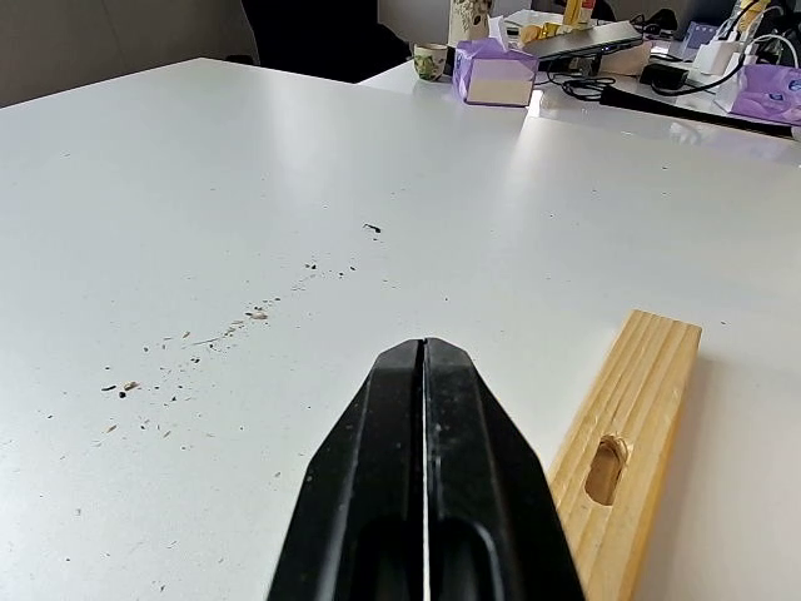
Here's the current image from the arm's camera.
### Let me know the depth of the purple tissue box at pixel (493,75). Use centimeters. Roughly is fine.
52 centimeters

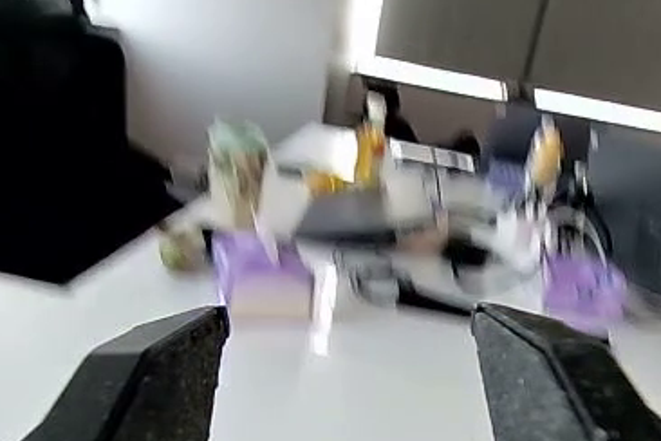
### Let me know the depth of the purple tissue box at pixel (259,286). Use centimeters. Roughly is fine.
58 centimeters

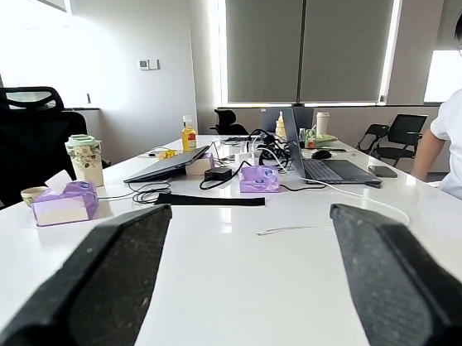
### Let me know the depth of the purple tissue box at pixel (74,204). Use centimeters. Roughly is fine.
53 centimeters

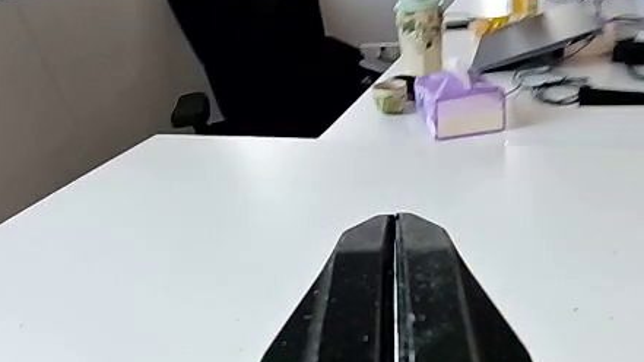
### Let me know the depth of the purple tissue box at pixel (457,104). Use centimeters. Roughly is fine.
56 centimeters

